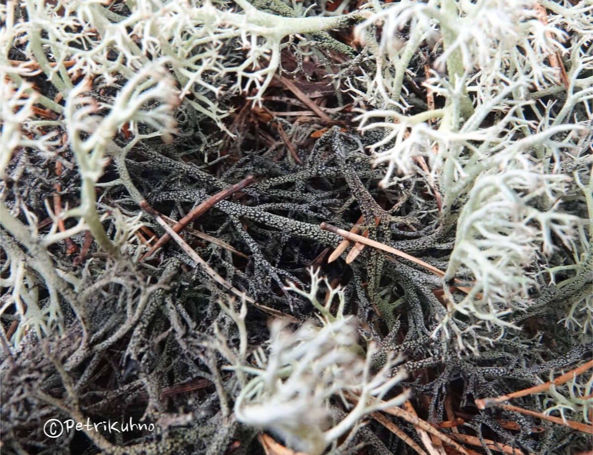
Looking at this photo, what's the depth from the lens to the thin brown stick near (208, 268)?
0.083 metres
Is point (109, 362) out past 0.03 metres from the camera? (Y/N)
Y
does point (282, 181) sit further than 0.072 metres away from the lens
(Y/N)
Y
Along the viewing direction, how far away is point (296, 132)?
0.098 metres
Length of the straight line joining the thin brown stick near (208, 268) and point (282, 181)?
0.018 metres
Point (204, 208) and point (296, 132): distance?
0.022 metres
